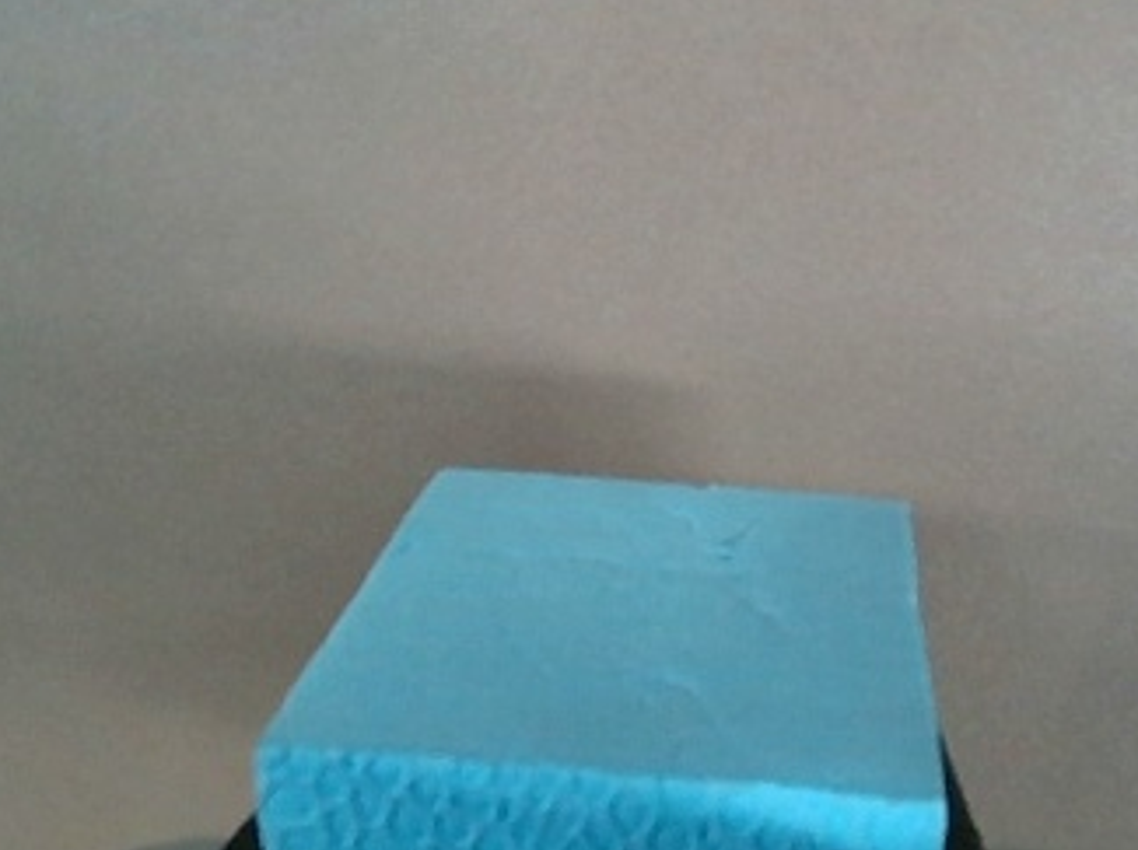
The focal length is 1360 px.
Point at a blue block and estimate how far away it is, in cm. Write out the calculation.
Pixel: (604, 806)
Edge pixels: (260, 801), (943, 796)
Span in pixels = sqrt((943 - 260)^2 + (801 - 796)^2) = 683 px
Actual span: about 5.8 cm
Distance from the camera = focal length * actual span / span in pixels = 1360 * 5.8 / 683 = 11.5 cm
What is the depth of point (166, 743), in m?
0.242
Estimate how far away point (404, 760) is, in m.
0.114
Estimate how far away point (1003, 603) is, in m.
0.236
